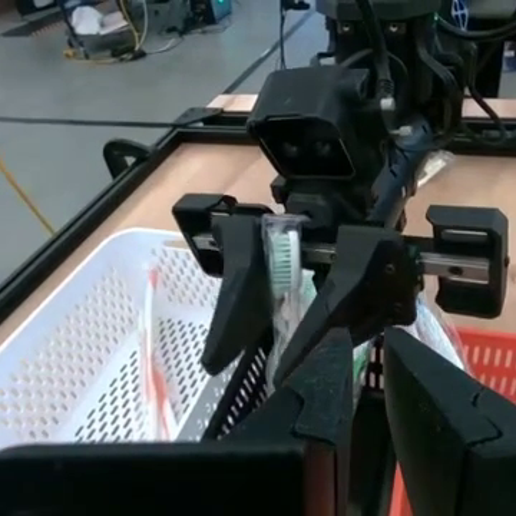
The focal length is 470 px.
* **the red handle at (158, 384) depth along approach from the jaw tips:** 0.196 metres
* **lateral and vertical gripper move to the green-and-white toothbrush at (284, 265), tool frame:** left by 0.028 metres / down by 0.028 metres
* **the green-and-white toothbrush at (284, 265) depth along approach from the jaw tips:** 0.128 metres
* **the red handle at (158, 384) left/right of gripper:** left
